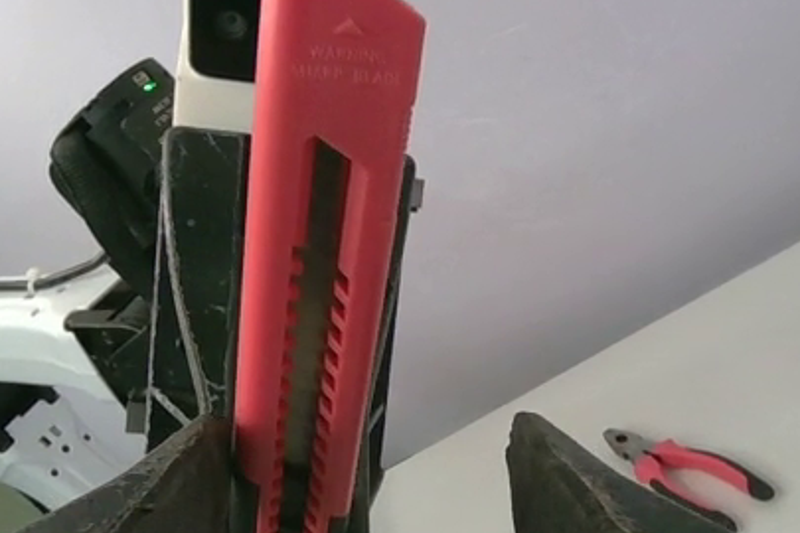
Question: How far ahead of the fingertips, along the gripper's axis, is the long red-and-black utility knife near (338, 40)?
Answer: I'd say 15 millimetres.

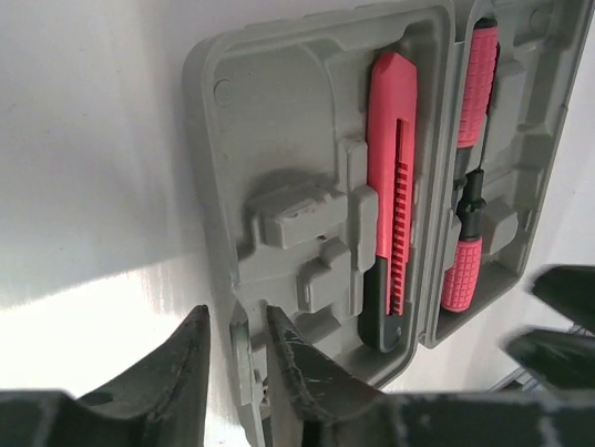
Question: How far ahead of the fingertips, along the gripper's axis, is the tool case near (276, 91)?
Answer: I'd say 67 millimetres.

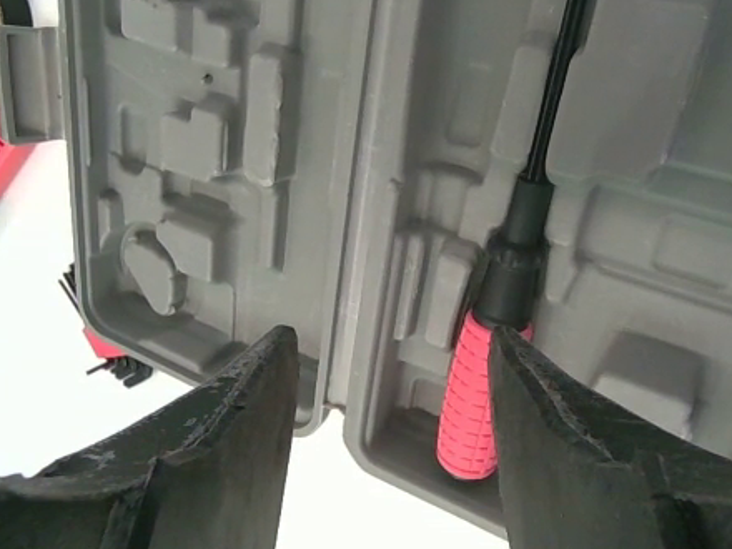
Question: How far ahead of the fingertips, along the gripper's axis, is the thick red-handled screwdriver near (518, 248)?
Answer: I'd say 32 millimetres.

